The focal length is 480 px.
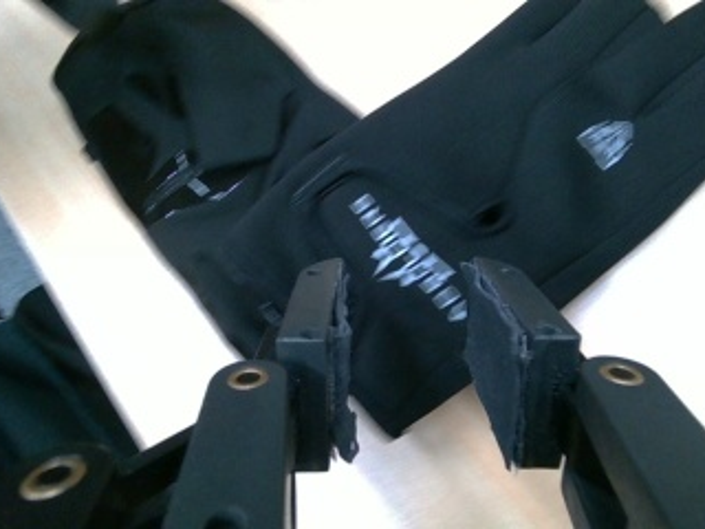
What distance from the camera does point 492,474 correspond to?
14.4 cm

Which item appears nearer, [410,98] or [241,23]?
[410,98]

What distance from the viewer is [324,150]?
0.18m

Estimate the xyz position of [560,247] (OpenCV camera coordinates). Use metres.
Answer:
(0.070, -0.006, 0.159)

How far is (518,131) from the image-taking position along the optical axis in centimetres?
17.3

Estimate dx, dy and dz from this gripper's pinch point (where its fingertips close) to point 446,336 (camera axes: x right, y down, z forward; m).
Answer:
(0.017, 0.016, 0.037)

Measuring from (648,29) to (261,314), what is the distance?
0.597 feet

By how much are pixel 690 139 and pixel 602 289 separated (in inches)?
2.53

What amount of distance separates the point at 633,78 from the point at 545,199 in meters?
0.06

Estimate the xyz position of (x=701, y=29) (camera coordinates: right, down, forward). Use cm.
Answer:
(13.3, -8.9, 17.6)

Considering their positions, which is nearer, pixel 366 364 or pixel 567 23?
pixel 366 364

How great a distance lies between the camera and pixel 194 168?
191 millimetres

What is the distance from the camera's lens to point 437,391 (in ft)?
0.48

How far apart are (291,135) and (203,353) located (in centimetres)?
9.0

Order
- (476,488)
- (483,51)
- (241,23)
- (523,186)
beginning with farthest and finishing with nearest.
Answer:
(241,23), (483,51), (523,186), (476,488)

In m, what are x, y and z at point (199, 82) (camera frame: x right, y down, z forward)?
(-0.065, -0.078, 0.206)

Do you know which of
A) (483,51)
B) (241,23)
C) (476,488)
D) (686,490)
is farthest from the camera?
(241,23)

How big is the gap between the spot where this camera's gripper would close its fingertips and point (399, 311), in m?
0.04

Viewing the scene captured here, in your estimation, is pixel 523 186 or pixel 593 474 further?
pixel 523 186

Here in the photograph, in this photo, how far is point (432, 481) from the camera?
0.480 ft

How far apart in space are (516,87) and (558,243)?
0.06 meters

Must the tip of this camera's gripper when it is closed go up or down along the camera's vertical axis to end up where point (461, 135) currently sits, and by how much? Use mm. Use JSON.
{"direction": "up", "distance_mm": 53}

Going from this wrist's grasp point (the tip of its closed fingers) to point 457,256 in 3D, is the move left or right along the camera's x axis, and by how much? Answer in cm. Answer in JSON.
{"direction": "right", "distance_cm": 2.3}

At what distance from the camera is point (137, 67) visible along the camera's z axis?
0.21 meters

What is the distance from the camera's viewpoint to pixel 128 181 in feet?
0.67

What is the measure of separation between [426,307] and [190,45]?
0.516 feet

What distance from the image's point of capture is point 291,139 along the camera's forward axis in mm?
190
